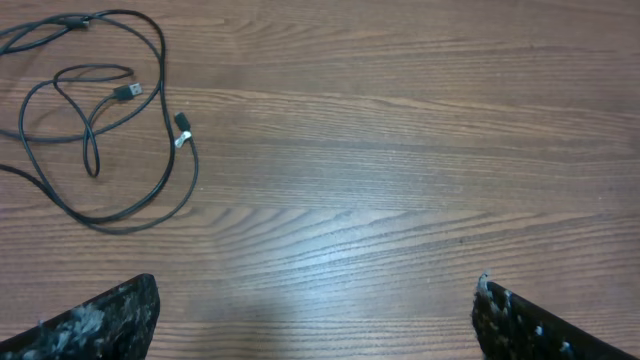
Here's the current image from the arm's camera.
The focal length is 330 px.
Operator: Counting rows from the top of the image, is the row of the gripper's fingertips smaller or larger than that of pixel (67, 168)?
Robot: Larger
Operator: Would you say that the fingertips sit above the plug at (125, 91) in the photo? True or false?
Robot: False
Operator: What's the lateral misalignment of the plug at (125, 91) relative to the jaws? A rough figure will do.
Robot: Left by 0.24 m
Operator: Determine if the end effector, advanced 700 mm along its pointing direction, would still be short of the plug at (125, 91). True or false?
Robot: False
